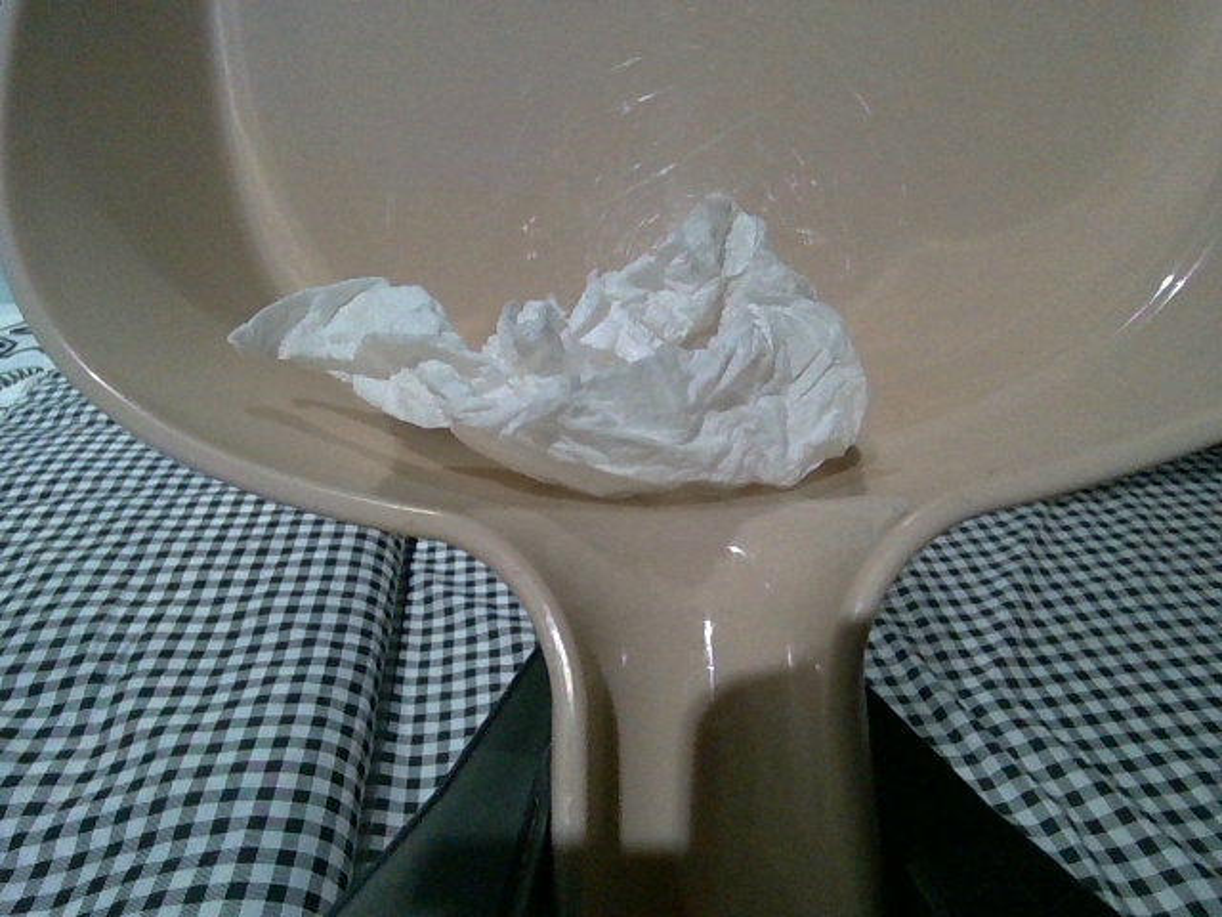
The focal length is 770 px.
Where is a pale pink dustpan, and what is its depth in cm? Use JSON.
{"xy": [986, 176], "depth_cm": 15.7}
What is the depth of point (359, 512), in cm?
8.4
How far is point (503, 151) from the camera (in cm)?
16.5
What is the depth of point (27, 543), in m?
0.69
